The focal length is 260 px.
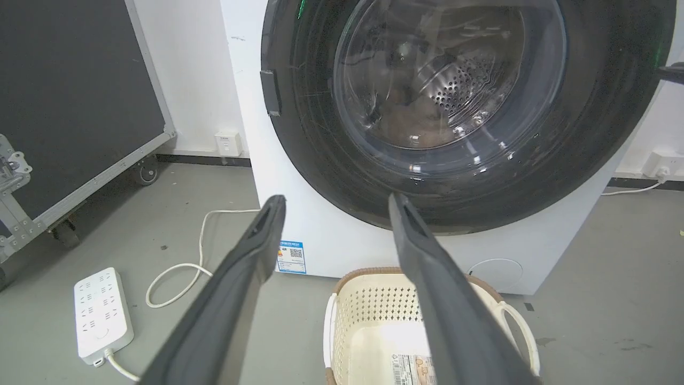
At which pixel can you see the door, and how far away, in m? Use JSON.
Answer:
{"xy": [465, 106], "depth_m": 0.410}

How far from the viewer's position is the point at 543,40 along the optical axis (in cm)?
33.1

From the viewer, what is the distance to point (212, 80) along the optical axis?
37.91 inches

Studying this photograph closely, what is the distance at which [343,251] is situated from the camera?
1.882ft

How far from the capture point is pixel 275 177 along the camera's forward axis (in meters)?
0.487

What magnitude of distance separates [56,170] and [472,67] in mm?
1003

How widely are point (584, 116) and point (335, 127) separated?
336mm

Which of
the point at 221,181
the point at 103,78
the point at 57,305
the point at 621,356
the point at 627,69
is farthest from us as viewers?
the point at 221,181

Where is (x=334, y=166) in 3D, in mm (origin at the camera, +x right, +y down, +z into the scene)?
(-11, -33, 426)

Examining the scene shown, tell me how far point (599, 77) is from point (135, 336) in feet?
3.045

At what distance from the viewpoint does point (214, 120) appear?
1057 mm

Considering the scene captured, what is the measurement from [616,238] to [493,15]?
0.861 m

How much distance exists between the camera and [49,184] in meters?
0.647

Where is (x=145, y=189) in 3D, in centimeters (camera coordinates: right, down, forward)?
(-78.9, 1.0, 103.5)

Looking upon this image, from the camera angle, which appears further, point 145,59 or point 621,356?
point 145,59

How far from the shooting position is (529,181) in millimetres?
377

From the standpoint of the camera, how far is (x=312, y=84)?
0.377 m

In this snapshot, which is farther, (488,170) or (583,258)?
(583,258)
